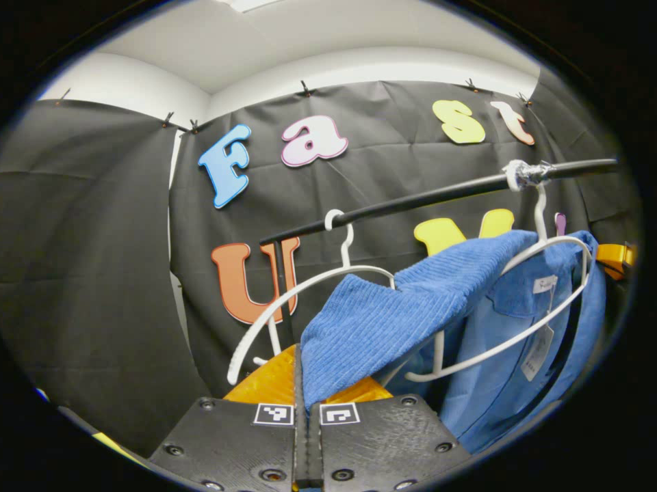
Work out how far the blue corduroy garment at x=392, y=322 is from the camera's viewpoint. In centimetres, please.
10.6
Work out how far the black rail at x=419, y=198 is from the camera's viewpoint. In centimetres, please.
22.4
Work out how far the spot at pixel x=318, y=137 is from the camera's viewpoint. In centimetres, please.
64.1
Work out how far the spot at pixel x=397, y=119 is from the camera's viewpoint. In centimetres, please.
61.3
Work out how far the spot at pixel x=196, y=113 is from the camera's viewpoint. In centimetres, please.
121.0
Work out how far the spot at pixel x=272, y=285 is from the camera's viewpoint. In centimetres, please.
60.5
